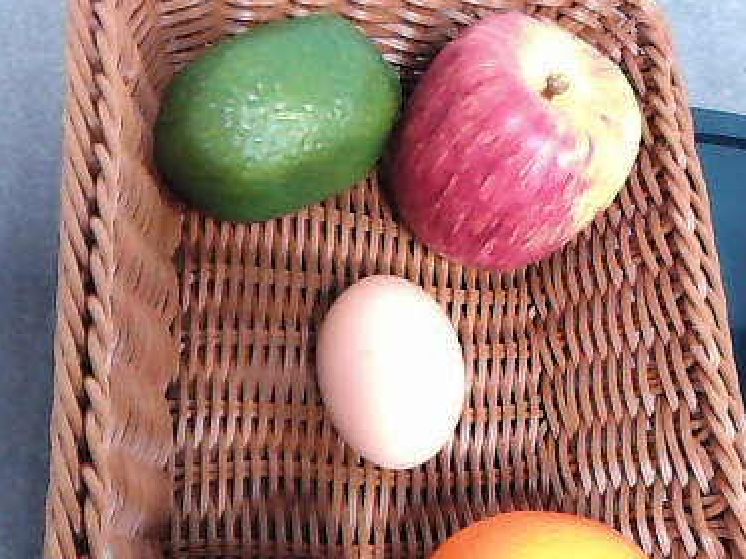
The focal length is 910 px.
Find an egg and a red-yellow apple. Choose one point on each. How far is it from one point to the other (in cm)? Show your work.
Egg: at (387, 352), depth ≈ 26.1 cm
Red-yellow apple: at (517, 139), depth ≈ 25.9 cm
Difference in the image plane ≈ 7.0 cm
Depth difference = 26.1 - 25.9 = 0.2 cm
Distance = √(difference in the image plane² + depth difference²) = √(7.0² + 0.2²) = 7.0 cm
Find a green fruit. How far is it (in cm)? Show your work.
Location: (280, 115)
Edges: (160, 164), (394, 73)
Size in pixels = √((394 - 160)² + (164 - 73)²) = 251 px
Actual size ≈ 7.6 cm
Depth = focal length · actual size / size in pixels = 910 · 7.6 / 251 = 27.6 cm
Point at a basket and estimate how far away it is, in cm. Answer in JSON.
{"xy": [200, 463], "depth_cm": 27.6}
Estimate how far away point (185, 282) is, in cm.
29.0
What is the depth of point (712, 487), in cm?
26.7
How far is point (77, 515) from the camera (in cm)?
21.0
